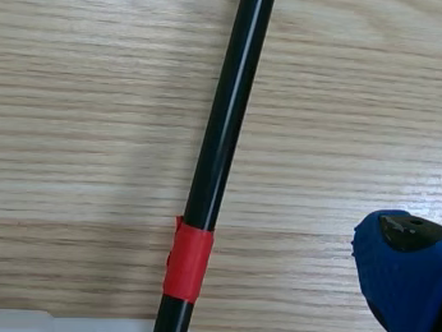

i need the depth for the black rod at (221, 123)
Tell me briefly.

17.2 centimeters or so.

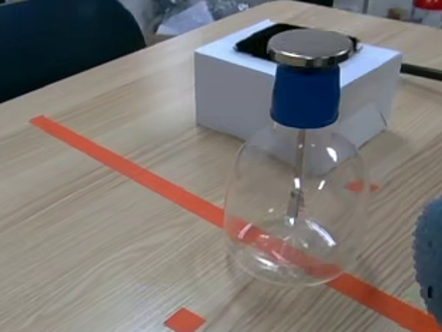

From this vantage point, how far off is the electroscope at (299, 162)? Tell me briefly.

Somewhere near 34.8 centimeters.

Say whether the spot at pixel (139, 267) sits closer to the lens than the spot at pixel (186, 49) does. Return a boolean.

true

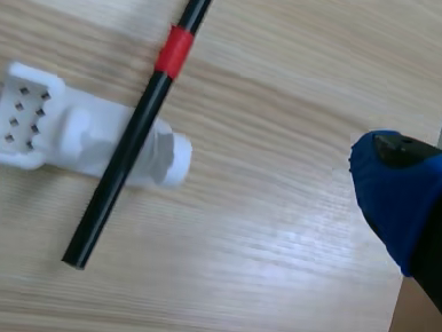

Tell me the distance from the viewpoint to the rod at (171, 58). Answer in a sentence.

The depth is 21.9 centimeters.

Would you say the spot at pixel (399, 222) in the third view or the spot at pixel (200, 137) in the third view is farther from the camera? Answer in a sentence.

The spot at pixel (200, 137) in the third view lies farther out.

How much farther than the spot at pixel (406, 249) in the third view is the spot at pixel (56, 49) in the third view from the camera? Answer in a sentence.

I'd say 13.0 centimeters.

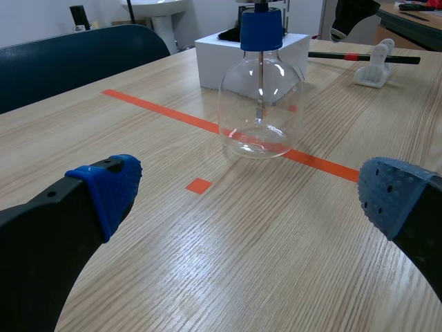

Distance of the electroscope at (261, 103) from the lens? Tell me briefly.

Maybe 26.3 centimeters.

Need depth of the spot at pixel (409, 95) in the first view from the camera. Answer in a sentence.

The spot at pixel (409, 95) in the first view sits about 21.6 centimeters away.

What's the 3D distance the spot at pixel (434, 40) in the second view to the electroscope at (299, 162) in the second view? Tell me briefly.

Close to 55.1 centimeters.

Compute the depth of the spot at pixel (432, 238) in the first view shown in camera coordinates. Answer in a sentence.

It's roughly 9.2 centimeters from the lens.

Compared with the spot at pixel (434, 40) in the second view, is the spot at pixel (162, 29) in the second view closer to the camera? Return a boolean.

false

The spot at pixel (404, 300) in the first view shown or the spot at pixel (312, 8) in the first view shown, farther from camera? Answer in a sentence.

It's the spot at pixel (312, 8) in the first view shown.

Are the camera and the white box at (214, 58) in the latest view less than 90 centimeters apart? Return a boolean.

true

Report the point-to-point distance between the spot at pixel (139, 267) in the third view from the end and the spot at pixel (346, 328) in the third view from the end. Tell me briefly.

About 14.6 centimeters apart.

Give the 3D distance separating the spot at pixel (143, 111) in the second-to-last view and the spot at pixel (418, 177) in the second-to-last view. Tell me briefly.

Straight line: 15.1 centimeters.

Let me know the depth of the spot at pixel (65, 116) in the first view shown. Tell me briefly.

Around 18.2 centimeters.

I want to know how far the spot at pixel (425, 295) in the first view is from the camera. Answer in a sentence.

The spot at pixel (425, 295) in the first view sits about 9.0 centimeters away.

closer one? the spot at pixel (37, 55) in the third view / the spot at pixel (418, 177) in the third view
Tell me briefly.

The spot at pixel (418, 177) in the third view.

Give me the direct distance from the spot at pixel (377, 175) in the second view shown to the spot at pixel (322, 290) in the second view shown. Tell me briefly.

Just about 16.3 centimeters.

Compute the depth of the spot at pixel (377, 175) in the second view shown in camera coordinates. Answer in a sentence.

I'd say 51.0 centimeters.

